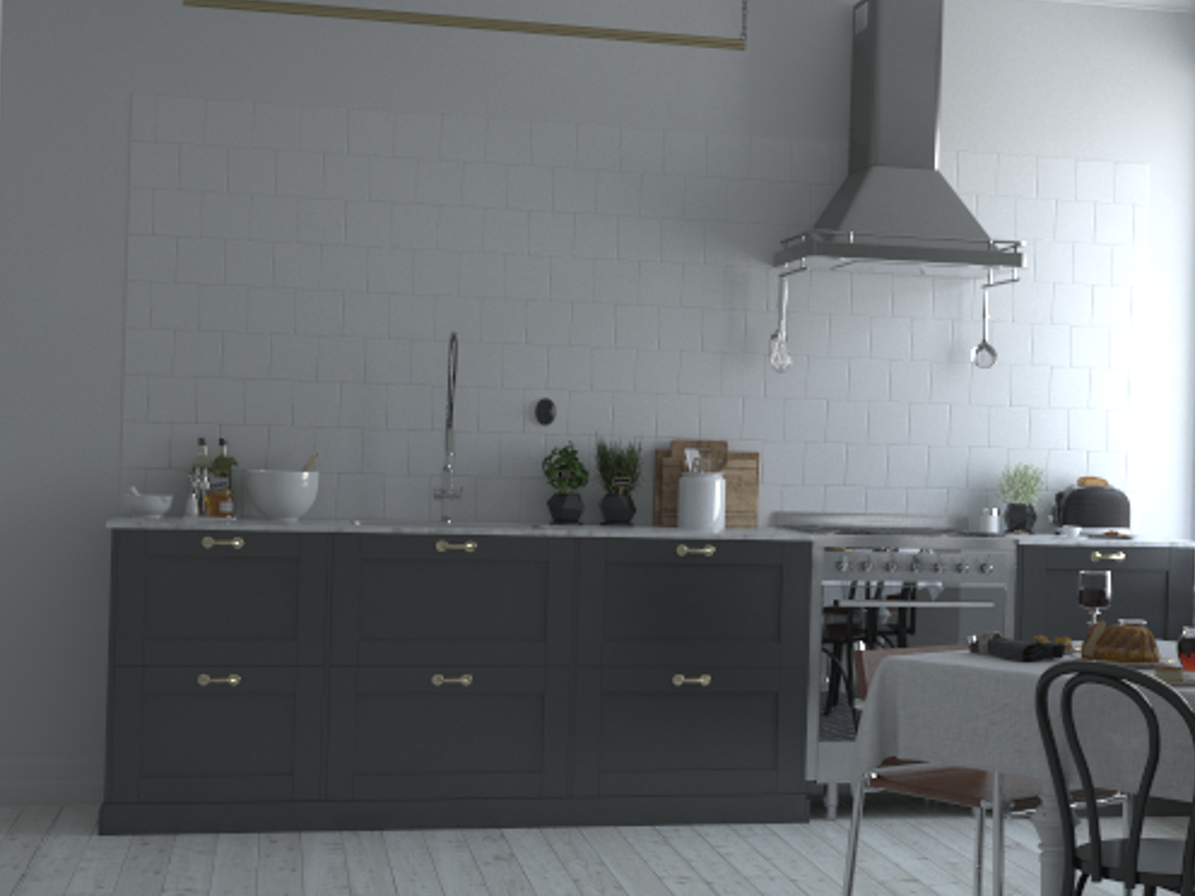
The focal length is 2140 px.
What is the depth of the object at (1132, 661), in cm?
521.3
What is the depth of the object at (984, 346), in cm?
837.3
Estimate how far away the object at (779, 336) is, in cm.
813.3
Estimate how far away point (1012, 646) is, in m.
5.242
